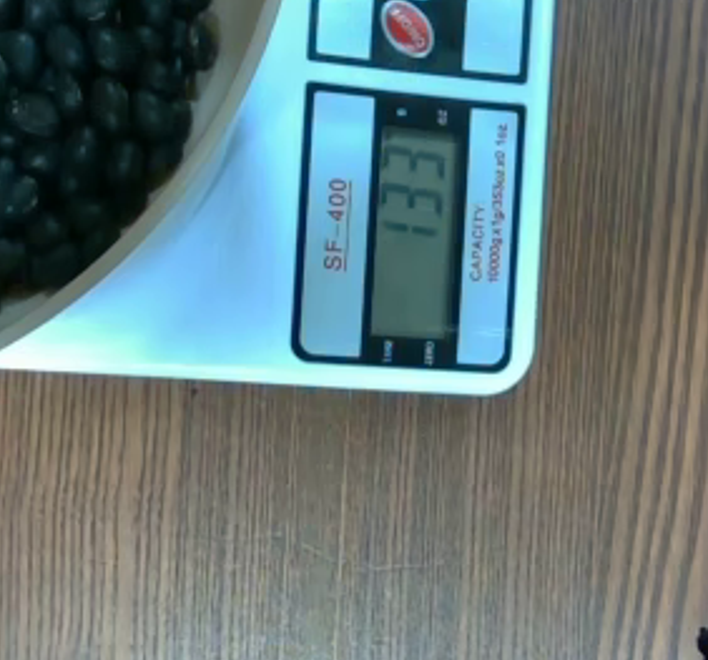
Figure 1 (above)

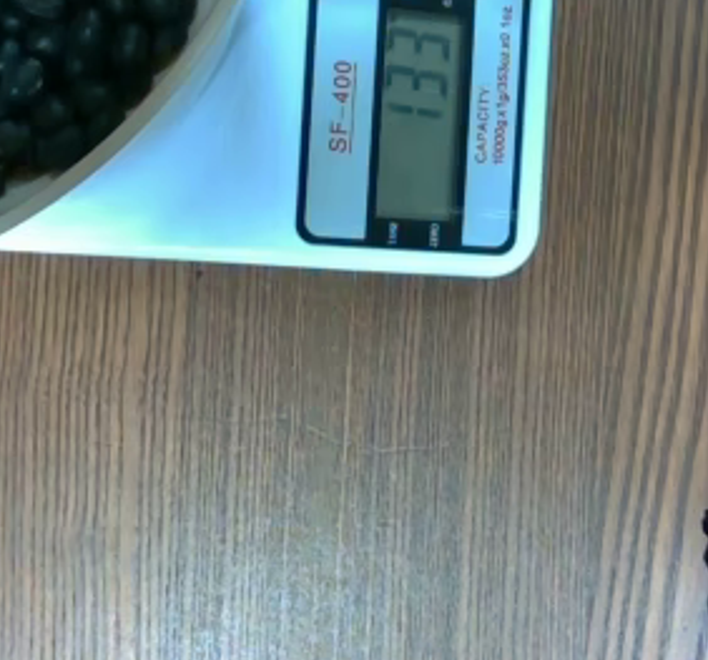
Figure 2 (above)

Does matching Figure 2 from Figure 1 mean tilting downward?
yes
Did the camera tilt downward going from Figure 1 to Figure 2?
yes
